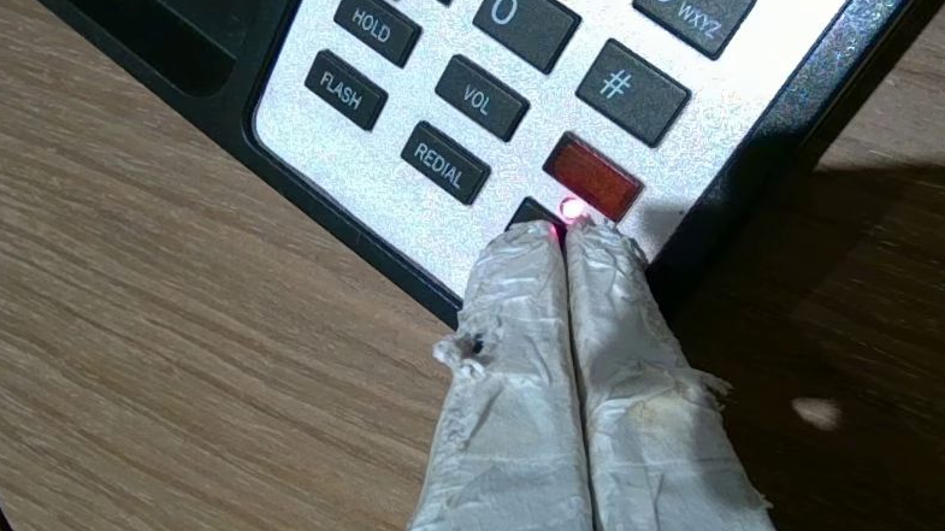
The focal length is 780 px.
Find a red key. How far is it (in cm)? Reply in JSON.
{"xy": [594, 176], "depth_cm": 11.3}
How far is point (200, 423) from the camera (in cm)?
17.6
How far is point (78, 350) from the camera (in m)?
0.185
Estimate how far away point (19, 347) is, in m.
0.191
